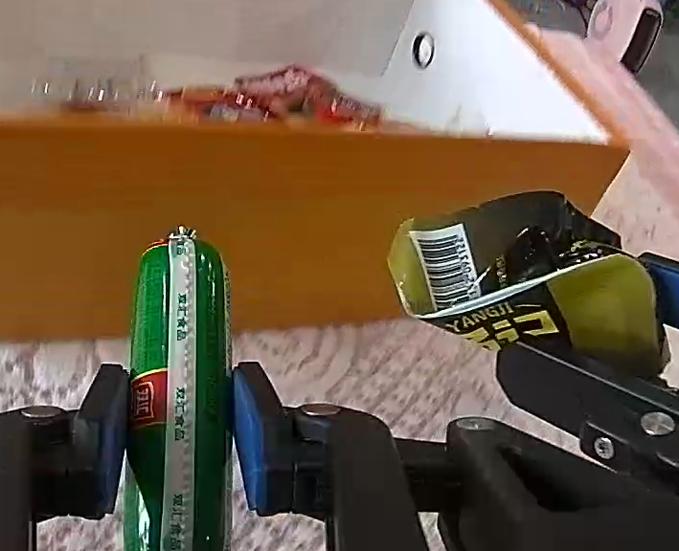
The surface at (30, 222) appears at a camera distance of 22.4 cm.
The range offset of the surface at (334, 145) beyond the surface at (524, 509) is 16.8 cm.
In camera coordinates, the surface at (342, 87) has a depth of 47.3 cm.
